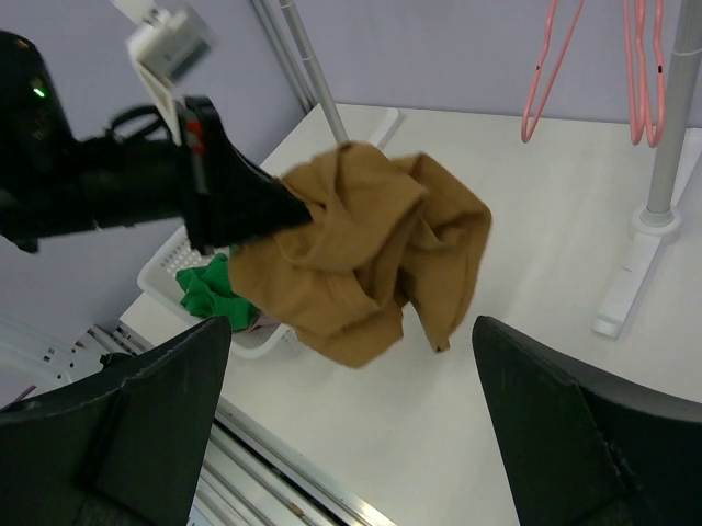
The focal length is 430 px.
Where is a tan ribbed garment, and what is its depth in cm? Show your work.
Location: (396, 235)
Edges: (310, 346), (433, 160)
Span in the image = √((433 - 310)² + (346 - 160)²) = 223 px
Actual span ≈ 19.1 cm
Distance from the camera = focal length × actual span / span in the image = 430 × 19.1 / 223 = 36.8 cm
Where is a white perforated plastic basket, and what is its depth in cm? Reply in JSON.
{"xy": [173, 256], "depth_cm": 77.2}
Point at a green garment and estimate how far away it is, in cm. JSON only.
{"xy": [208, 298], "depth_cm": 62.6}
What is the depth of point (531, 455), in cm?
10.2
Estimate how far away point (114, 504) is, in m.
0.078
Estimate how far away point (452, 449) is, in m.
0.499
